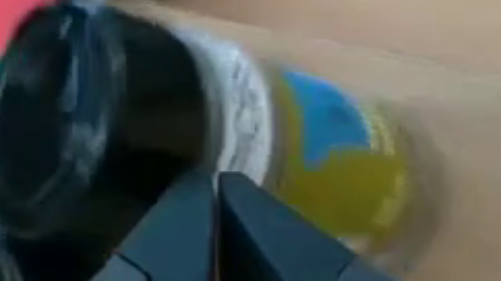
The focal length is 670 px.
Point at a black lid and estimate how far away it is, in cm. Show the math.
Position in the image: (59, 81)
Endpoints: (15, 235), (80, 9)
Size in the image = √((80 - 15)² + (235 - 9)²) = 235 px
True size ≈ 4.0 cm
Distance = focal length × true size / size in the image = 670 × 4.0 / 235 = 11.4 cm
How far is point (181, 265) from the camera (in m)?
0.07
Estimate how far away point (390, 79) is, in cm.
23.2
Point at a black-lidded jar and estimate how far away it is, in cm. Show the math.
Position in the image: (94, 112)
Endpoints: (56, 246), (132, 17)
Size in the image = √((132 - 56)² + (246 - 17)²) = 241 px
True size ≈ 4.1 cm
Distance = focal length × true size / size in the image = 670 × 4.1 / 241 = 11.4 cm
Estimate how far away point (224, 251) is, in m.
0.09
